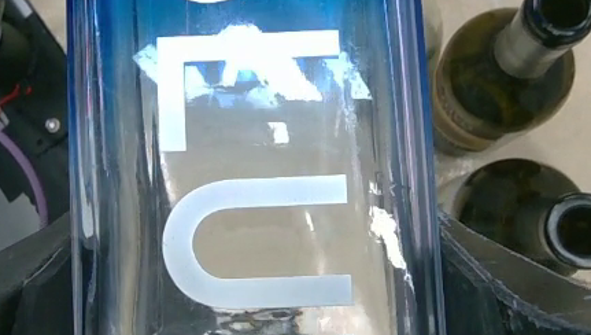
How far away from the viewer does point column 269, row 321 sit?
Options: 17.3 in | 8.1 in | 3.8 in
3.8 in
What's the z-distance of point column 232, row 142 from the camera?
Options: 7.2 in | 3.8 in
3.8 in
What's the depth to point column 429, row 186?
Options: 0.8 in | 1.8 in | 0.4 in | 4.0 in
4.0 in
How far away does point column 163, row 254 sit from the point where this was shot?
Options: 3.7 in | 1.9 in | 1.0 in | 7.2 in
3.7 in
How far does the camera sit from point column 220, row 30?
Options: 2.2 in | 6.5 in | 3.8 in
3.8 in
